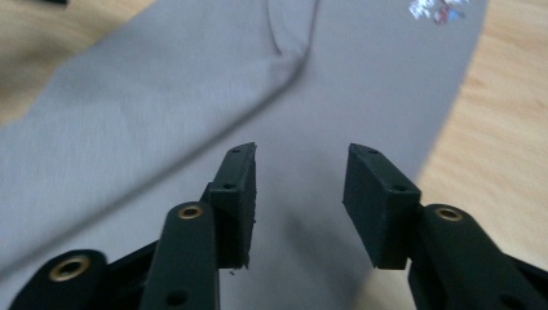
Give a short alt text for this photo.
Black gripper jaws over creased grey cloth
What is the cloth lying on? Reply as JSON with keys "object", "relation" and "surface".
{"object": "grey cloth", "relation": "on", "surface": "light wood-look surface"}
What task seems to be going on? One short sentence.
A robot gripper seems to be handling or folding a piece of grey cloth.
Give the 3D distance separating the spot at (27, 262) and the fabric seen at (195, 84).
around 13.0 cm
